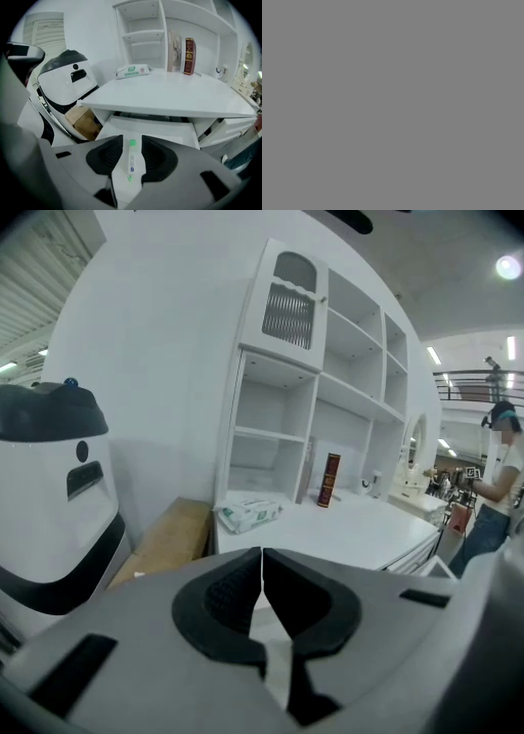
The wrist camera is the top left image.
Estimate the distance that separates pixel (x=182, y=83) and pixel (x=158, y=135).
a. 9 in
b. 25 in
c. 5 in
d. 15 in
a
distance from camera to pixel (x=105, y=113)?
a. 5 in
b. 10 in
b
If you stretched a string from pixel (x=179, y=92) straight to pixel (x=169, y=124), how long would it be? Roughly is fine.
5 in.
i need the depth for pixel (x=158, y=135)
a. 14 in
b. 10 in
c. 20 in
b
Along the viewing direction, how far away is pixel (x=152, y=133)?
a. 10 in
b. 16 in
a
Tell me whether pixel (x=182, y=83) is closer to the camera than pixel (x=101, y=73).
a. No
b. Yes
b
